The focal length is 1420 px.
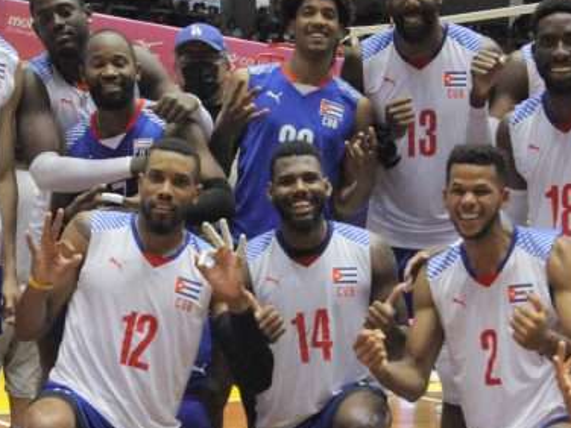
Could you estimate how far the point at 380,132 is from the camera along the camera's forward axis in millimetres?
5515

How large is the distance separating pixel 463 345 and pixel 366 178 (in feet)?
3.45

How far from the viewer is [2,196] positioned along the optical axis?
5098mm

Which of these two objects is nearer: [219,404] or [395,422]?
[219,404]

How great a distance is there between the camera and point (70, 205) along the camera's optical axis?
5.14m

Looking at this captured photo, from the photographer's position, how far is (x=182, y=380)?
4.68m

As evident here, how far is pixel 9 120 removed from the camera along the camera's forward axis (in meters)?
5.16

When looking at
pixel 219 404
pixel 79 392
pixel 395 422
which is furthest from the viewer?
pixel 395 422

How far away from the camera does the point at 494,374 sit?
4.54 meters

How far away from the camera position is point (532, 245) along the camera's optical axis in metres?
4.62

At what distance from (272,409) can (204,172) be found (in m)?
0.88

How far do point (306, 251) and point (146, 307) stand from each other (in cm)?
63

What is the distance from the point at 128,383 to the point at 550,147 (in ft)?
5.60

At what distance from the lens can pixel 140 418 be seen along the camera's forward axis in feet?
15.0

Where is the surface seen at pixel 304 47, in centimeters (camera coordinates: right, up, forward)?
(7, 62, 541)

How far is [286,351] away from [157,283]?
56 centimetres

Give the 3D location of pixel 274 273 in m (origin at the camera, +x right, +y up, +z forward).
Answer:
(-0.04, -0.21, 4.94)

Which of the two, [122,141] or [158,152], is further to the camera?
[122,141]

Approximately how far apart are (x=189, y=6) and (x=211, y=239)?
1004 inches

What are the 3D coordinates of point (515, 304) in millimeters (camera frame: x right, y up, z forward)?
(738, -289, 4534)

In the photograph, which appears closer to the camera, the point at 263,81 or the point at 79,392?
the point at 79,392

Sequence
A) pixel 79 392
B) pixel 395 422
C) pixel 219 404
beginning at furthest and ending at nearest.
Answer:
1. pixel 395 422
2. pixel 219 404
3. pixel 79 392

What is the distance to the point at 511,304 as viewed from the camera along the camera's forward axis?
179 inches
